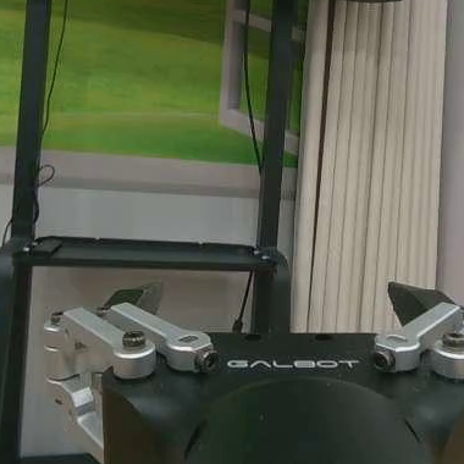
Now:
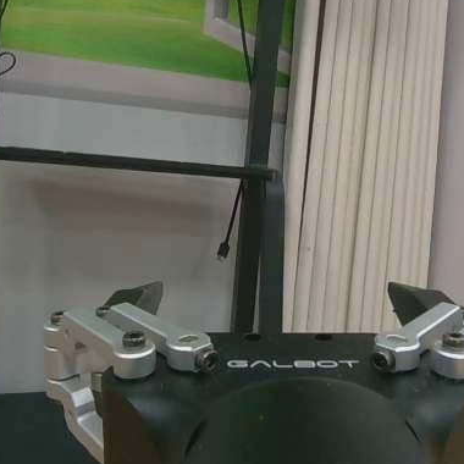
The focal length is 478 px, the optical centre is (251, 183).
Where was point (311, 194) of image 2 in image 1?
[319, 270]
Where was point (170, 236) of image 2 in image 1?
[192, 306]
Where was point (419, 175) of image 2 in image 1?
[420, 247]
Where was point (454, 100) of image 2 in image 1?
[452, 176]
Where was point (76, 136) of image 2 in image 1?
[107, 221]
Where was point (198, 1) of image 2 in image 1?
[213, 96]
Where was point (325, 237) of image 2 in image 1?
[332, 309]
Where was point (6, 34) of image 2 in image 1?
[47, 137]
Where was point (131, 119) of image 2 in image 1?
[155, 203]
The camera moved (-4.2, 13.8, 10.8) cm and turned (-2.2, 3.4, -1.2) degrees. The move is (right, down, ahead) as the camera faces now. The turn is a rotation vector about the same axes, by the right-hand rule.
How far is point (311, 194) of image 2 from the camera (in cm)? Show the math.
Same point in image 1: (319, 270)
Lens distortion: small
Without the rotation = (319, 270) rotated by (2.2, -3.4, 1.2) degrees = (288, 252)
Parallax in y = 252 - 194 = 58 px
Pixels from centre = 252 - 183 = 69 px
Depth = (focal length × move down - pixels from centre × move ahead) / parallax = (478 × 13.8 - 69 × 10.8) / 58 = (6596.4 - 745.2) / 58 = 5851.2 / 58 = 100.9 cm
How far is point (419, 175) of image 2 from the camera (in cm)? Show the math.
Same point in image 1: (420, 247)
Lens distortion: small
Without the rotation = (420, 247) rotated by (2.2, -3.4, 1.2) degrees = (387, 231)
Parallax in y = 231 - 175 = 56 px
Pixels from centre = 231 - 183 = 48 px
Depth = (focal length × move down - pixels from centre × move ahead) / parallax = (478 × 13.8 - 48 × 10.8) / 56 = (6596.4 - 518.4) / 56 = 6078 / 56 = 108.5 cm
